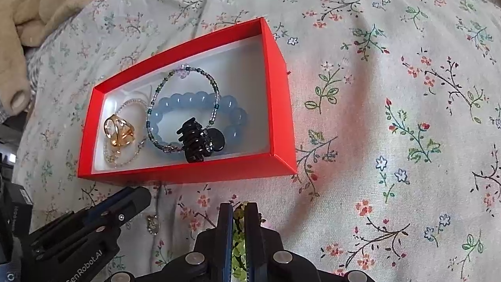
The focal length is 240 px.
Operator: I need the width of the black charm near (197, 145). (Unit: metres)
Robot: Approximately 0.014 m.
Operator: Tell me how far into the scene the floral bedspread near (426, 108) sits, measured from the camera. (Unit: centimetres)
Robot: Looks like 13.5 cm.
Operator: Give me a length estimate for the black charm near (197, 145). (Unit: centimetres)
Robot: About 2.3 cm, I think.
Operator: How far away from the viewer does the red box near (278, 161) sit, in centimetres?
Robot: Estimated at 12.5 cm.
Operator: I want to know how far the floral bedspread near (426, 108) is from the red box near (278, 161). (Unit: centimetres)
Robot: Approximately 12.1 cm.
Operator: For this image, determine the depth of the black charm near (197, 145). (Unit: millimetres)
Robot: Around 127 mm.
